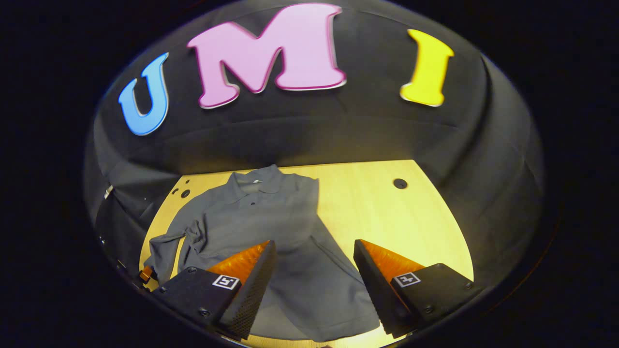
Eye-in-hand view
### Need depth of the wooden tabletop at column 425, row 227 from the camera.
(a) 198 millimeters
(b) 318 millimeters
(b)

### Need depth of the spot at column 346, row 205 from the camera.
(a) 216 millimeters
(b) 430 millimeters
(b)

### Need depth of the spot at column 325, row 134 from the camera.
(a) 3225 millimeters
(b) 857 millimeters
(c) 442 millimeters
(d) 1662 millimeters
(c)

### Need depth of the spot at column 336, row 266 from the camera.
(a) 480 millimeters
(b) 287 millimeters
(b)

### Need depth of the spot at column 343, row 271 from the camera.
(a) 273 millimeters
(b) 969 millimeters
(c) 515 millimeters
(a)

